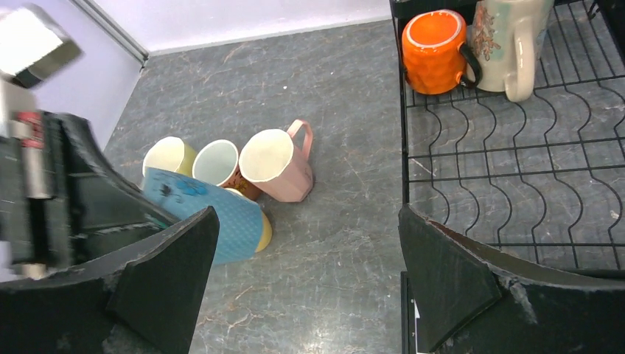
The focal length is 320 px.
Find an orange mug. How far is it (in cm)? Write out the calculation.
Position in the image: (435, 51)
Opposite edges: (402, 62), (465, 44)
Span in pixels = sqrt((465 - 402)^2 + (62 - 44)^2) = 66 px
True span: about 8.6 cm
Distance from the camera = focal length * true span / span in pixels = 320 * 8.6 / 66 = 41.7 cm
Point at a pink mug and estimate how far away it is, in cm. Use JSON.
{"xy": [284, 173], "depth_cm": 42.1}
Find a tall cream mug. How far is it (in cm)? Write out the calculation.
Position in the image: (508, 44)
Opposite edges: (471, 36), (538, 52)
Span in pixels = sqrt((538 - 471)^2 + (52 - 36)^2) = 69 px
True span: about 8.1 cm
Distance from the camera = focal length * true span / span in pixels = 320 * 8.1 / 69 = 37.6 cm
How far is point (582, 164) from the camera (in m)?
0.376
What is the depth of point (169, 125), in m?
0.719
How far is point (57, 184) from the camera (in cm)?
18.7
